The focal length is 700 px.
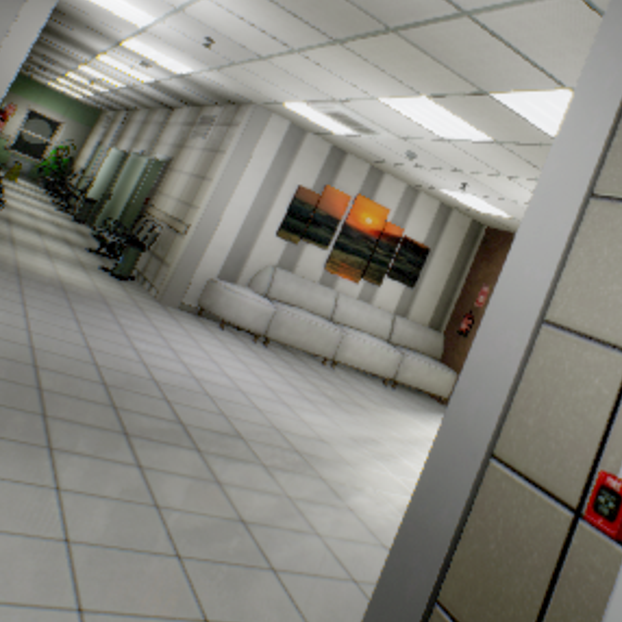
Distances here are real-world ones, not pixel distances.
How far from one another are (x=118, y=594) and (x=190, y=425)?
2.55 meters

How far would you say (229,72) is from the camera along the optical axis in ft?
30.6

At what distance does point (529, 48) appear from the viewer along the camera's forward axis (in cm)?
416

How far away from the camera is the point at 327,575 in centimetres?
407

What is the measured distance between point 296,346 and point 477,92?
20.4ft

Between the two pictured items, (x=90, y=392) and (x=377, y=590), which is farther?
(x=90, y=392)

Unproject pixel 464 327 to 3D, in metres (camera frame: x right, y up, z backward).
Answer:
(2.77, -0.26, -12.40)

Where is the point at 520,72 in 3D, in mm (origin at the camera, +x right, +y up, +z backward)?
(1502, 1707, -4630)

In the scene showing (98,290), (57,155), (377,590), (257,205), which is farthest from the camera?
(57,155)

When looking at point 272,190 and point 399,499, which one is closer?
point 399,499

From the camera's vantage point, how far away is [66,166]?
26.3 meters

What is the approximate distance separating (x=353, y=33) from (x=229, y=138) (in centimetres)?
615

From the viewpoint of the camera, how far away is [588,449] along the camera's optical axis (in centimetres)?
214

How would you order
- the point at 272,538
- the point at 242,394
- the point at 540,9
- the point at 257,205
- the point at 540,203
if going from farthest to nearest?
1. the point at 257,205
2. the point at 242,394
3. the point at 272,538
4. the point at 540,9
5. the point at 540,203

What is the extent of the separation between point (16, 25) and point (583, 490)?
9.61m

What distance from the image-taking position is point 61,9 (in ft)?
33.4

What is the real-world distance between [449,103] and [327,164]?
541 centimetres

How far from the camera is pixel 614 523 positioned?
1.95 metres

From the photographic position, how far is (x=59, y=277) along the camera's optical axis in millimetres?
9781

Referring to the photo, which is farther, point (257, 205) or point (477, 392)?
point (257, 205)

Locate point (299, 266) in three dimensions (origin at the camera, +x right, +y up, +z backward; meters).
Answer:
(-0.13, 0.79, -11.73)

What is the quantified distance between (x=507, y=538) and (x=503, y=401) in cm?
43

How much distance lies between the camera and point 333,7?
5078 millimetres
